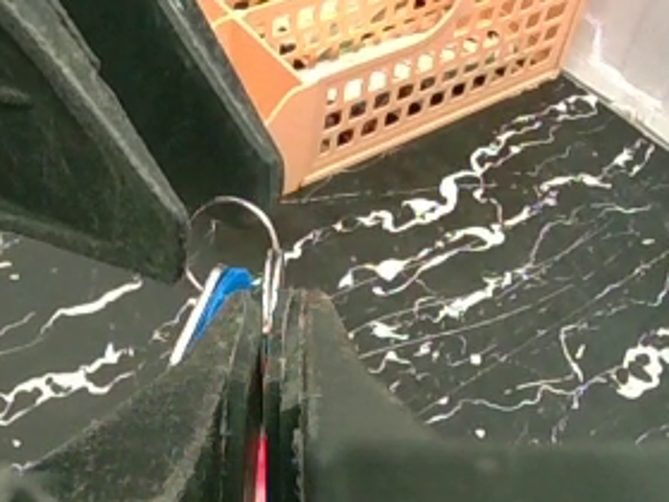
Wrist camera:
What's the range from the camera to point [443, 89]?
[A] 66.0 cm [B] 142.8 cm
A
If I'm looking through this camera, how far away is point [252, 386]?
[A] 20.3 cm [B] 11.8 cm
B
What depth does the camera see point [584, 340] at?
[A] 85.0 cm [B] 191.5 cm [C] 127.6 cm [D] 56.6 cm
D
